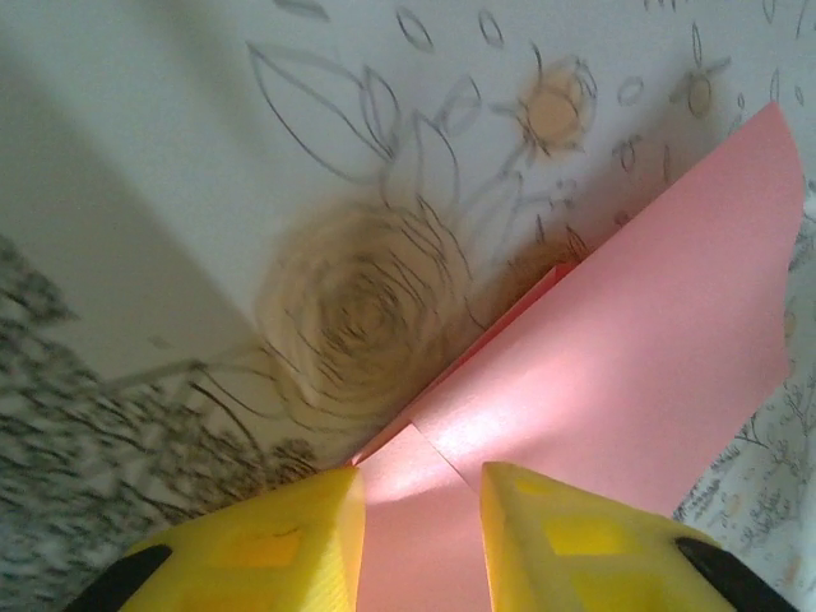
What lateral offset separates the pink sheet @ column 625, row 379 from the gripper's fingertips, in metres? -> right: 0.052
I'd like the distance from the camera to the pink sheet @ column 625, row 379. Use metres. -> 0.124
